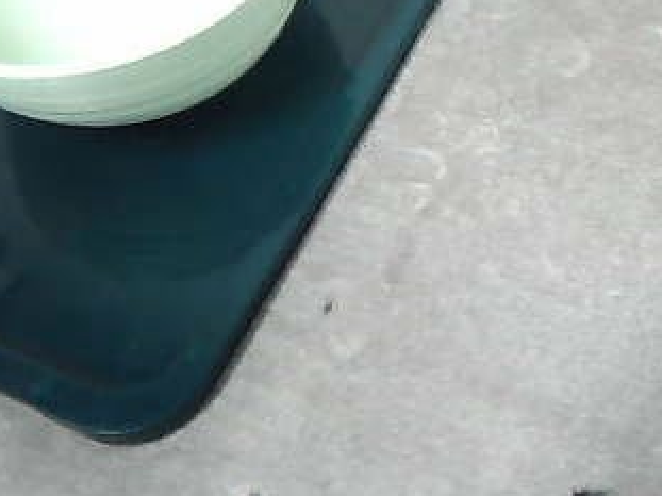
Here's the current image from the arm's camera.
(1) Work out how far the point at column 414, row 126 is from the camera's viewpoint. Use a full sentence.
Solution: The camera sees the point at column 414, row 126 at a depth of 309 mm.
(2) Guess how far the point at column 511, row 426 is from the lens. Use a full sentence.
Solution: The range from the camera to the point at column 511, row 426 is 257 mm.
(3) Please report the distance between the lens and the point at column 141, row 377. Use a full sentence.
Solution: The range from the camera to the point at column 141, row 377 is 273 mm.
(4) What distance separates the point at column 497, row 7 from the camera? Use a full sentence.
Solution: The distance between the camera and the point at column 497, row 7 comes out to 328 mm.
